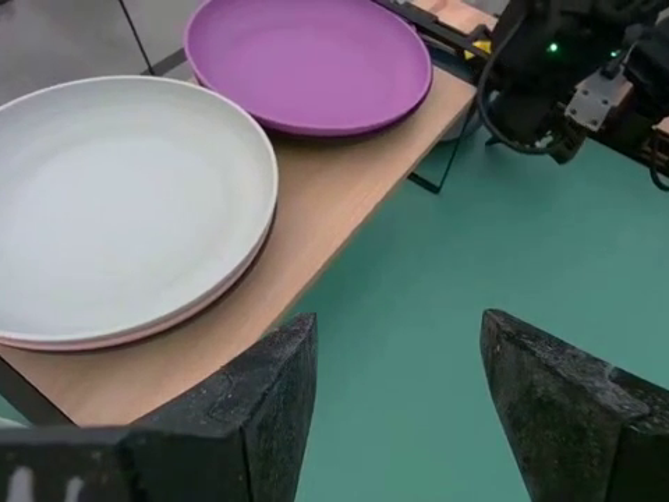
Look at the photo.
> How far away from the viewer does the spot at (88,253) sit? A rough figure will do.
Somewhere near 0.27 metres.
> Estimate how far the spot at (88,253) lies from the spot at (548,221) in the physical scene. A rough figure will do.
I'd say 0.46 metres.
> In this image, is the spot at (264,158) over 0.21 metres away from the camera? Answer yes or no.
Yes.
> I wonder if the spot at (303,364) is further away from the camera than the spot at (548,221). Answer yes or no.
No.
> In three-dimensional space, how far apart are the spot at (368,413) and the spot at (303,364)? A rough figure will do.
Straight line: 0.33 metres.
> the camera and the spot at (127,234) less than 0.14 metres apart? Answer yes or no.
No.
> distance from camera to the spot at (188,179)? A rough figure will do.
It's 0.31 metres away.
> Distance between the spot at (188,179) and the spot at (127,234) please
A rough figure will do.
Roughly 0.05 metres.
